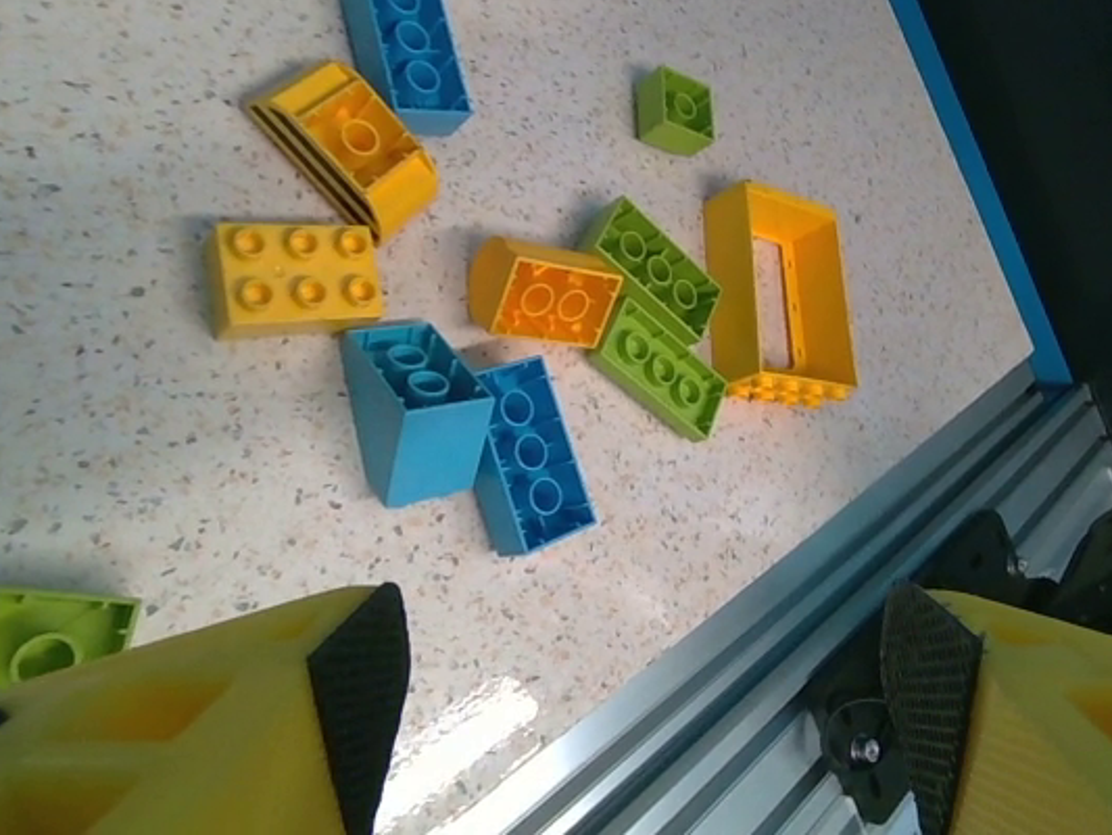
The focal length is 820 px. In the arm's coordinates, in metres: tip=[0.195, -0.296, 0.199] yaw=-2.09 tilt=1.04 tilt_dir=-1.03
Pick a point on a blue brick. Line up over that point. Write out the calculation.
Blue brick: pixel (393, 5)
Going straight down, the gripper lands at: (221, 639)
Error right in the image ≈ 0.012 m
Error up in the image ≈ 0.219 m
Image right, in the arm's axes = (cos(yaw), sin(yaw)) = (cos(-2.09), sin(-2.09)) = (-0.496, -0.868)
Image up, in the arm's axes = (-sin(yaw), cos(yaw)) = (0.868, -0.496)
Move = error right * image right + error up * image up = 0.012 * (-0.496, -0.868) + 0.219 * (0.868, -0.496) = (0.184, -0.119) m
New position = tip + move = (0.195, -0.296) + (0.184, -0.119) = (0.379, -0.415) m
Distance to move = sqrt(0.184^2 + (-0.119)^2) = 0.219 m
Lined up already (within 0.02 m)? 0.219 >= 0.02, so no
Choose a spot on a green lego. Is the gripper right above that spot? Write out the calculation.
Green lego: pixel (639, 355)
Going straight down, the gripper lands at: (221, 639)
Error right in the image ≈ 0.140 m
Error up in the image ≈ 0.116 m
Image right, in the arm's axes = (cos(yaw), sin(yaw)) = (cos(-2.09), sin(-2.09)) = (-0.496, -0.868)
Image up, in the arm's axes = (-sin(yaw), cos(yaw)) = (0.868, -0.496)
Move = error right * image right + error up * image up = 0.140 * (-0.496, -0.868) + 0.116 * (0.868, -0.496) = (0.031, -0.179) m
New position = tip + move = (0.195, -0.296) + (0.031, -0.179) = (0.226, -0.475) m
Distance to move = sqrt(0.031^2 + (-0.179)^2) = 0.182 m
Lined up (within 0.02 m)? 0.182 >= 0.02, so no
